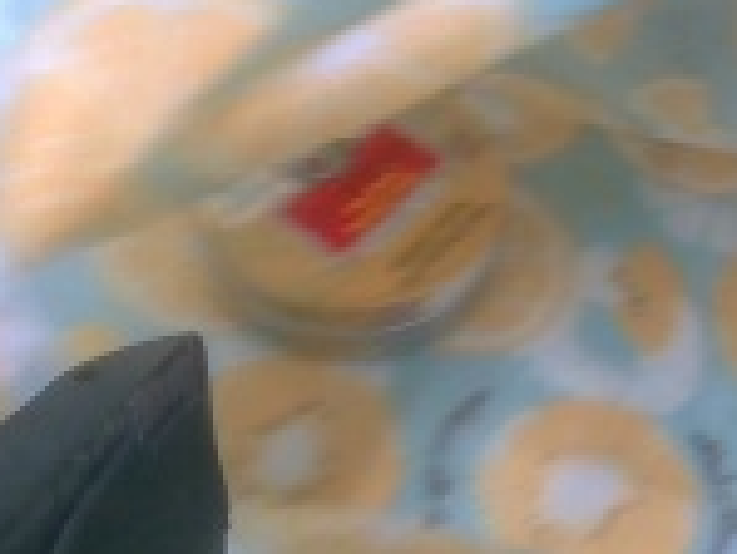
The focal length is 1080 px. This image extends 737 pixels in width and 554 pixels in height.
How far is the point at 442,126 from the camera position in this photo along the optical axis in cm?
26.2

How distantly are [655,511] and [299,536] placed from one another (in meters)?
0.074

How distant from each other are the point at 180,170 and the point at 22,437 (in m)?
0.078

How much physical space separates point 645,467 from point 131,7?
13.9 centimetres

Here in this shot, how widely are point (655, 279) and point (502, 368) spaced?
0.045m

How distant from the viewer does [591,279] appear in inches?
9.80

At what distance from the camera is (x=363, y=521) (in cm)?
22.0

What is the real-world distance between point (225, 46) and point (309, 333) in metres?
0.103

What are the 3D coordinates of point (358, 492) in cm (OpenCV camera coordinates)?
(-0.1, 4.5, 22.4)

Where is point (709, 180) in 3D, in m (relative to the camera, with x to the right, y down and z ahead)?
(0.086, -0.024, 0.261)

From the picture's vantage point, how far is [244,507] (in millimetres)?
221

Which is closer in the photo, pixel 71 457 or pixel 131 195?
pixel 71 457

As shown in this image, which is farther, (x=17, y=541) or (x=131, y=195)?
(x=131, y=195)

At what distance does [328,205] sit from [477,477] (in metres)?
0.071

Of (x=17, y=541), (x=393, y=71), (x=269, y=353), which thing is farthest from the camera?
(x=269, y=353)

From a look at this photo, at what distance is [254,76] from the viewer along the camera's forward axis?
148 millimetres

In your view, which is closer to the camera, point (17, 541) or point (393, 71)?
point (17, 541)

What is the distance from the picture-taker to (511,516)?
220mm

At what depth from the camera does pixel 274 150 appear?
0.493 ft

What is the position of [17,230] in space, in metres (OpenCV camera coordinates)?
(-0.046, -0.006, 0.155)

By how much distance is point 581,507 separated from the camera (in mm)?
221

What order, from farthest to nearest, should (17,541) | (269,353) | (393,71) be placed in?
(269,353) > (393,71) > (17,541)

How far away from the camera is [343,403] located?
0.769ft
